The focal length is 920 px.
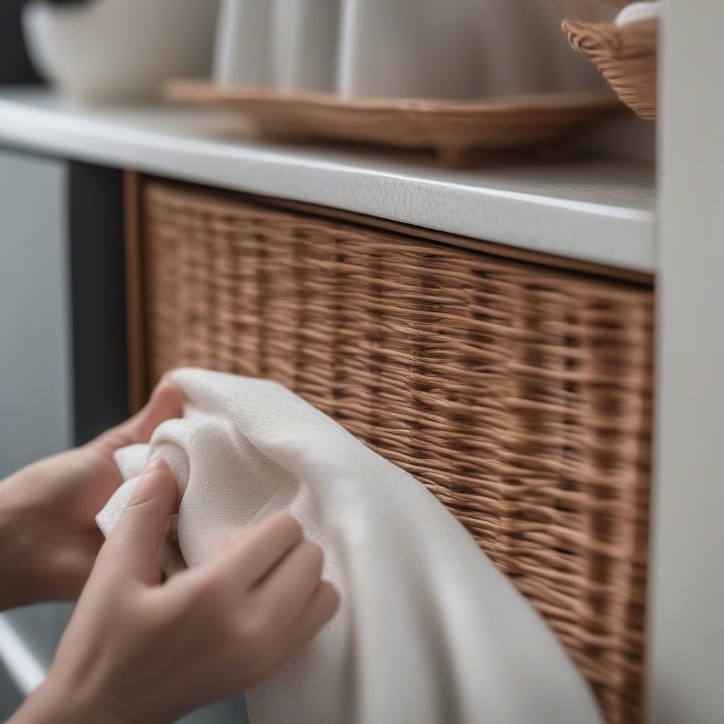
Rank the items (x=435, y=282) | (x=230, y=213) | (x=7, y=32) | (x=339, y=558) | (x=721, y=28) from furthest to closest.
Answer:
1. (x=7, y=32)
2. (x=230, y=213)
3. (x=435, y=282)
4. (x=339, y=558)
5. (x=721, y=28)

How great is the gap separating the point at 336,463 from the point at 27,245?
45cm

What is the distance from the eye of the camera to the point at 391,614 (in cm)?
32

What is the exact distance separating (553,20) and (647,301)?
31cm

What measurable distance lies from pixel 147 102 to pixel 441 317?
23.6 inches

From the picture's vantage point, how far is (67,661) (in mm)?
330

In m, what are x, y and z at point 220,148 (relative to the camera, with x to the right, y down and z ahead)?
(-0.08, -0.12, 0.54)

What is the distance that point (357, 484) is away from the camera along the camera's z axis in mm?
348

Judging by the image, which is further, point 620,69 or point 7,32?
point 7,32

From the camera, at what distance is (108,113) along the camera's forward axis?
2.55 feet

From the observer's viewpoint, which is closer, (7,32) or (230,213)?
(230,213)

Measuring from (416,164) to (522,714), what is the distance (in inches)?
11.1

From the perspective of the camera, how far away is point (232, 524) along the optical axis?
1.24 feet

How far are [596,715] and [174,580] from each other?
6.1 inches

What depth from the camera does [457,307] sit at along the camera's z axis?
15.5 inches

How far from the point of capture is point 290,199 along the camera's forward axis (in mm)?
484

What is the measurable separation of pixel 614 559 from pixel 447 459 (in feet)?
0.30

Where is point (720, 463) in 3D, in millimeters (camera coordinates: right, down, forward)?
(118, 33, 303)

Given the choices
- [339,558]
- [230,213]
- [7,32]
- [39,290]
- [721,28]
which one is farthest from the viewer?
[7,32]

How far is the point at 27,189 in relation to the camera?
0.70 m

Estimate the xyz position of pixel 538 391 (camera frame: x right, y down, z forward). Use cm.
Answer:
(7, 1, 36)

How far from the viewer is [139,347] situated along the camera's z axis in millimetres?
686

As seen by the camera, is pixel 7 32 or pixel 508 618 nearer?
pixel 508 618
